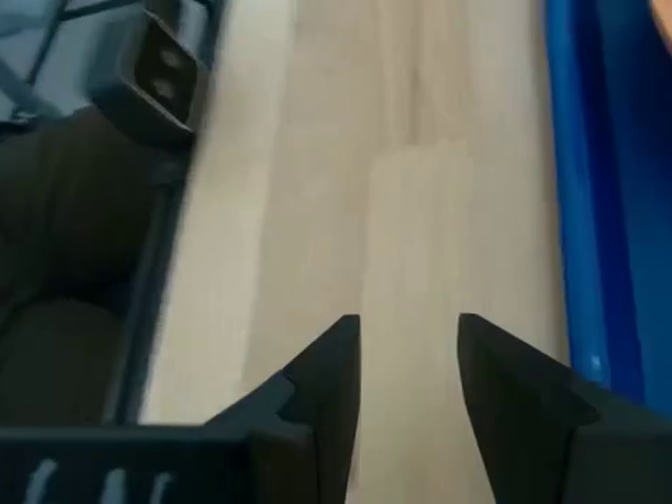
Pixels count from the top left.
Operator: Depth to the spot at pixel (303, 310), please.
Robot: The spot at pixel (303, 310) sits about 17.5 centimeters away.
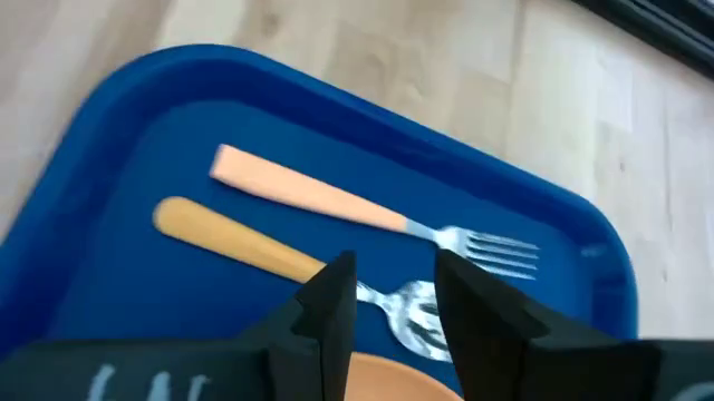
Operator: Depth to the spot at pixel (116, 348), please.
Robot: The spot at pixel (116, 348) sits about 3.5 centimeters away.
